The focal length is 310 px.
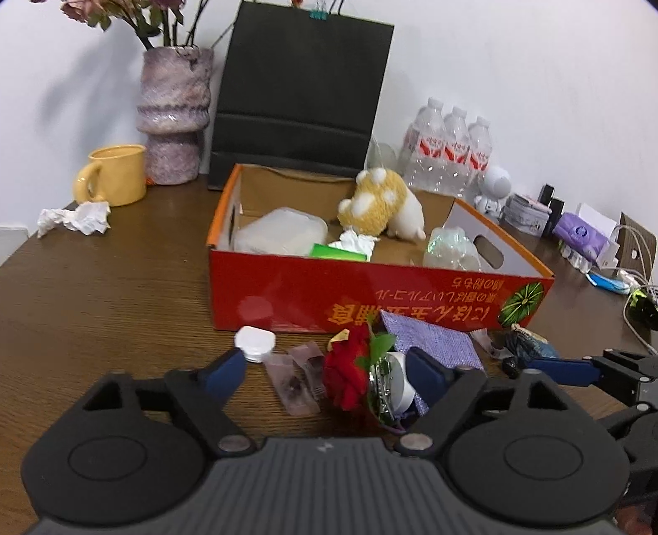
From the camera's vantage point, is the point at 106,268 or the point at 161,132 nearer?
the point at 106,268

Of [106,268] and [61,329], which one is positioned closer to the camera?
[61,329]

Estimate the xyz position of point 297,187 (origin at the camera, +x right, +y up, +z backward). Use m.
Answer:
(-0.042, 0.106, -0.405)

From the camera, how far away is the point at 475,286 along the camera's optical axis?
24.3cm

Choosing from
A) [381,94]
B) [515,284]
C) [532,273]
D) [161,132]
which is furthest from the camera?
[381,94]

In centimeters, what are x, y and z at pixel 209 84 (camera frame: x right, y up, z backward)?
(-20.4, 31.4, -43.9)

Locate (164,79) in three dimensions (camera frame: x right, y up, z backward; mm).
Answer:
(-254, 294, -371)

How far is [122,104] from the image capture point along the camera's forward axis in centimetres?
47.0

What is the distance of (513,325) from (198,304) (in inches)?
11.62

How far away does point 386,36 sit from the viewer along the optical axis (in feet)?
1.293

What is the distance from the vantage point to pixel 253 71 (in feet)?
1.331

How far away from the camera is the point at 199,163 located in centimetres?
52.1

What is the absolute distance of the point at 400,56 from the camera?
513mm

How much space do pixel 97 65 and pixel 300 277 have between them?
0.662 metres

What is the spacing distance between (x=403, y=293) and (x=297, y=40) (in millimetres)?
423

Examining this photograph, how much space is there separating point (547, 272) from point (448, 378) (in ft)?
0.875

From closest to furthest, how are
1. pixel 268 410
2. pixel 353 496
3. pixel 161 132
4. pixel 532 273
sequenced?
1. pixel 353 496
2. pixel 268 410
3. pixel 532 273
4. pixel 161 132

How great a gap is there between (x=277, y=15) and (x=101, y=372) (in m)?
0.517

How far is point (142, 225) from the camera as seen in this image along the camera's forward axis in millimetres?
346

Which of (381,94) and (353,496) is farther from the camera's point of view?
(381,94)

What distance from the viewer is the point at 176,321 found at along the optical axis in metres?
0.225

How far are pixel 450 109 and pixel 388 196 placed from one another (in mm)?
390

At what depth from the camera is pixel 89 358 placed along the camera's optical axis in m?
0.169
